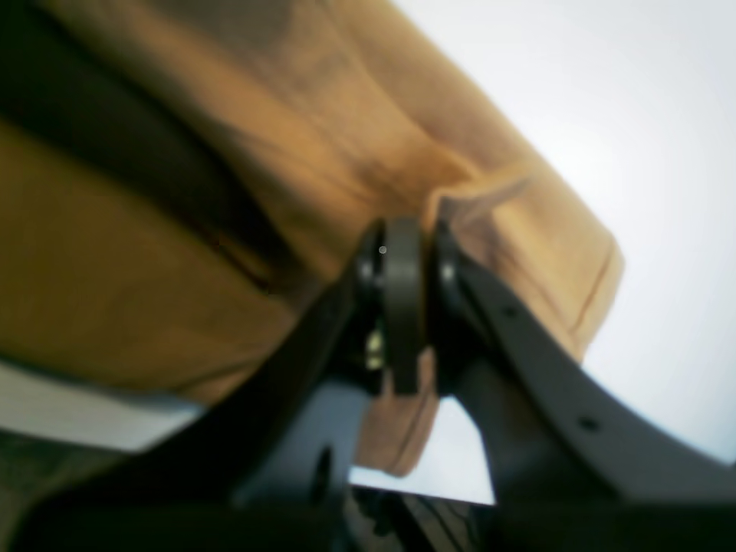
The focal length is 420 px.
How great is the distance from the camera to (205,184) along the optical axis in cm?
13.2

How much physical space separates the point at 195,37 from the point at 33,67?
0.039 m

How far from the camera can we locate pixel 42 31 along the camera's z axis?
111mm

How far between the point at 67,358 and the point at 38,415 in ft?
0.073

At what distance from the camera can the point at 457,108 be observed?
15.5 centimetres

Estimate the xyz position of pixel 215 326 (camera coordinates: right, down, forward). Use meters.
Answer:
(-0.048, 0.016, 0.142)

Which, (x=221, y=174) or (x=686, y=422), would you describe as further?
(x=686, y=422)

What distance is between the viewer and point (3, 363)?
13.2cm

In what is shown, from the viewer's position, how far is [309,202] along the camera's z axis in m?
0.138

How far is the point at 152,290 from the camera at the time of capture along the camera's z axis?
0.439 feet

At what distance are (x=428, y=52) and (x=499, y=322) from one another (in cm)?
11.7

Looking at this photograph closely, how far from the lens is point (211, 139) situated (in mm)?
127

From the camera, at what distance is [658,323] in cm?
30.0

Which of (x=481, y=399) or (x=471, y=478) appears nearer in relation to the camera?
(x=481, y=399)

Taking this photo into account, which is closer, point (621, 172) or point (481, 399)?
point (481, 399)

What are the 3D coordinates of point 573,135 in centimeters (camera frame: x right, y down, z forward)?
(10.9, -7.5, 21.1)

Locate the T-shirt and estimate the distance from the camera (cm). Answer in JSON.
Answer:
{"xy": [77, 254], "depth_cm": 12.6}

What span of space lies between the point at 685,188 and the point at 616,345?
12.1 cm
